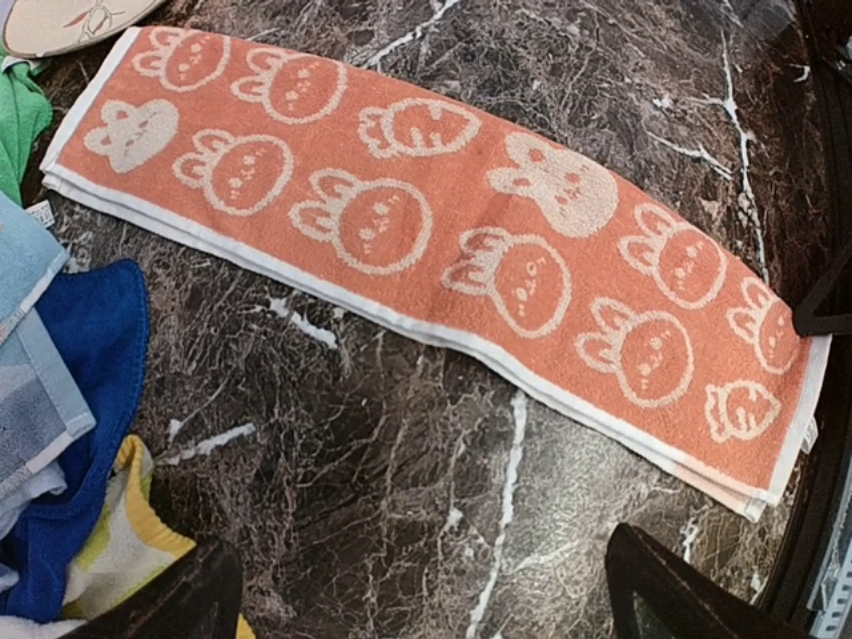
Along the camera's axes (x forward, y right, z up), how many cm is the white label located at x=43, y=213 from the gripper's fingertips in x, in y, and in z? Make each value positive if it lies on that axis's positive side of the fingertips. (10.8, -21.9, 11.7)
